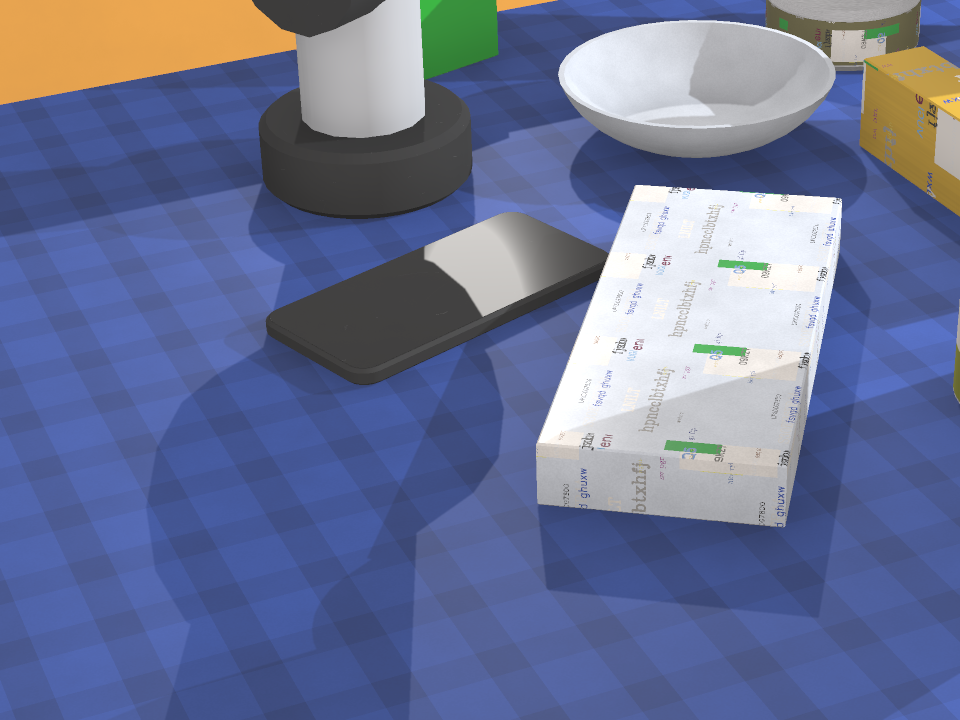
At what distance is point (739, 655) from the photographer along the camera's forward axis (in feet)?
2.686

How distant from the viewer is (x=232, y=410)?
0.977 meters

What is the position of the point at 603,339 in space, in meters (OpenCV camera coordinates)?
(0.051, -0.008, 0.961)

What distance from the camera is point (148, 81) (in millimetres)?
1289

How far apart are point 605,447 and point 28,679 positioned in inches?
9.14

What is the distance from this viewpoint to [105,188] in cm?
117.1

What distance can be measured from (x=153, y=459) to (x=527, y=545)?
0.546 feet

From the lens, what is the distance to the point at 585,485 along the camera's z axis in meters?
0.897

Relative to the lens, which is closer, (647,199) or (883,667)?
(883,667)

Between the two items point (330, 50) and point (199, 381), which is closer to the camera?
point (199, 381)

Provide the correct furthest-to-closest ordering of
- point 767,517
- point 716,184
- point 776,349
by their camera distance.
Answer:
point 716,184 → point 776,349 → point 767,517

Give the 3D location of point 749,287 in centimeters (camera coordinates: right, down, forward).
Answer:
(11.6, -3.1, 99.6)

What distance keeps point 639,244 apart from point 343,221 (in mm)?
168

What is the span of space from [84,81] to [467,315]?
2.246 ft

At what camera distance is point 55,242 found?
1.120 metres

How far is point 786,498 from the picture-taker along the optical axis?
0.882 meters

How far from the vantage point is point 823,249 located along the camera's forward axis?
1024 mm
